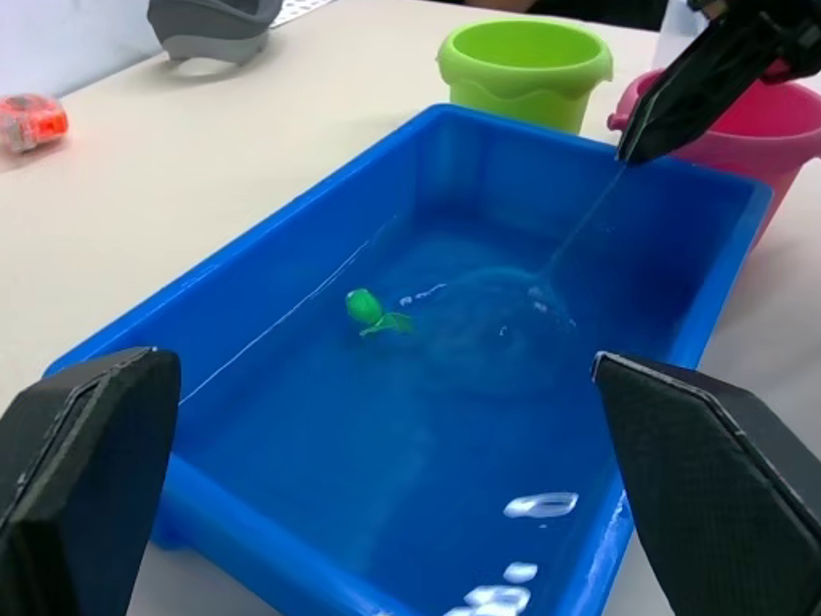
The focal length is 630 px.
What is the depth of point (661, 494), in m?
0.082
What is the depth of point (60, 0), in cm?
61.8
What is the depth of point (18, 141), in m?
0.523
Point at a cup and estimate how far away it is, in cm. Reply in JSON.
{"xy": [515, 85], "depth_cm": 39.5}
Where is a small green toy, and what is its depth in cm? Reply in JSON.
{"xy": [364, 310], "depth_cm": 32.2}
